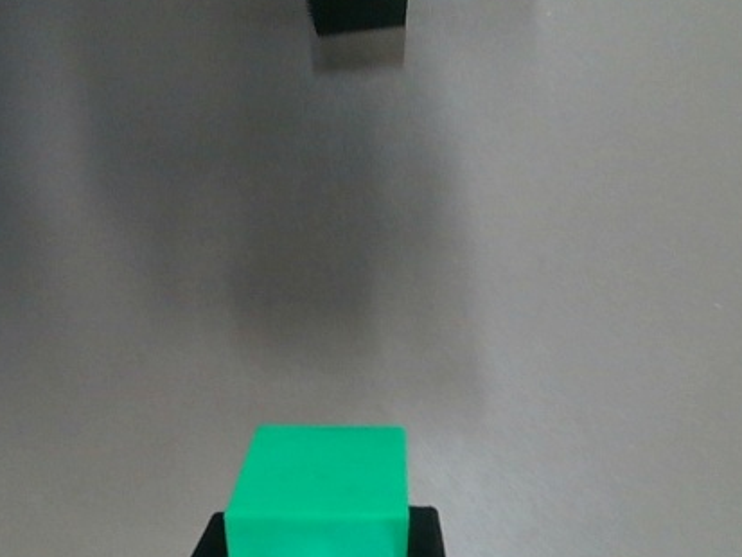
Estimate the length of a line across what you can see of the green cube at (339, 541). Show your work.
True size ≈ 3.3 cm
Opposite edges: (229, 541), (406, 541)
Size in pixels = 406 - 229 = 177 px
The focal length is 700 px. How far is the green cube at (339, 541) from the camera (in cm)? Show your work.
Depth = focal length · true size / size in pixels = 700 · 3.3 / 177 = 13.1 cm
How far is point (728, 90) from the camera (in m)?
0.27
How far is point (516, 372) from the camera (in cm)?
26.2
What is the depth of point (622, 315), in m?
0.26
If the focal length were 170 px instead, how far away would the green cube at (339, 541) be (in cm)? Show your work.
Depth = focal length · true size / size in pixels = 170 · 3.3 / 177 = 3.2 cm
